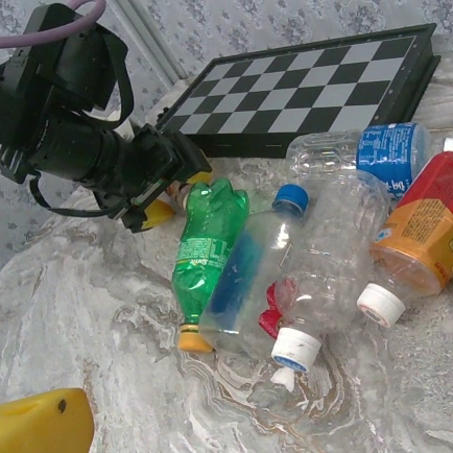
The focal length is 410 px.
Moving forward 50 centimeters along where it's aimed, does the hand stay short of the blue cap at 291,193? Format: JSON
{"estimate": false}
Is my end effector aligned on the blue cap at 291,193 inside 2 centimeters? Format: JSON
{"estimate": false}
